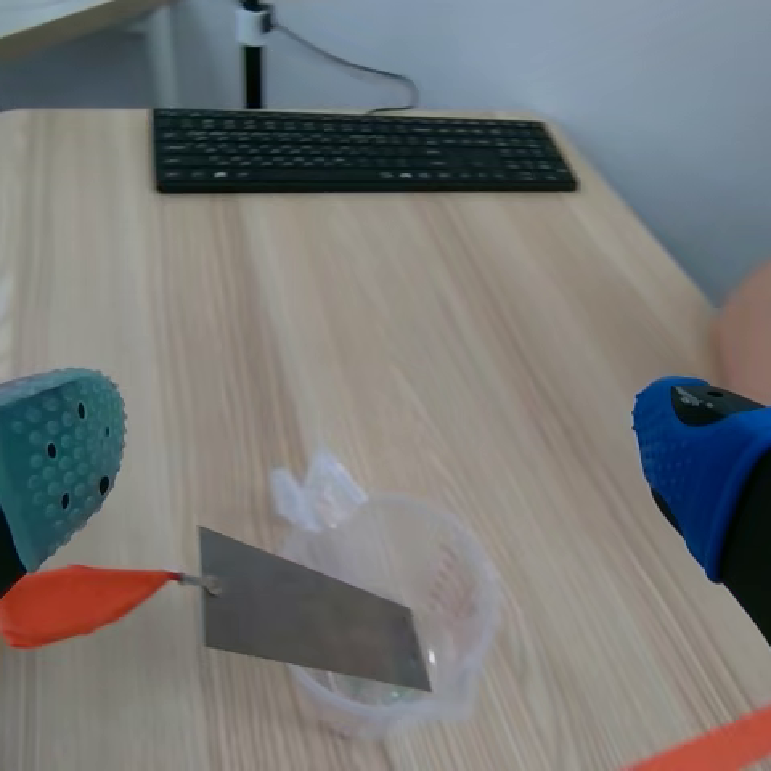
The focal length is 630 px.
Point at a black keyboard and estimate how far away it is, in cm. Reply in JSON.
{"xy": [208, 151], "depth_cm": 55.9}
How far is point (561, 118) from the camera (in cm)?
74.2
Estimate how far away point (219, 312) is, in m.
0.45
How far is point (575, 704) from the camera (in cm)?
32.2
